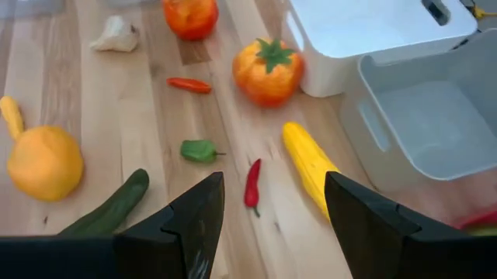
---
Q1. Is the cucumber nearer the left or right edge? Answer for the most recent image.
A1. Left

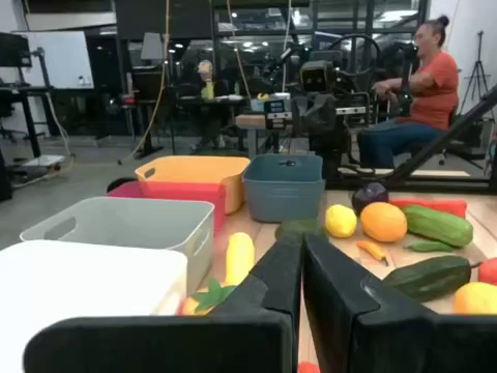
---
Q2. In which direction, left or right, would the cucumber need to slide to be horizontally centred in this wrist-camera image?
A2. Left

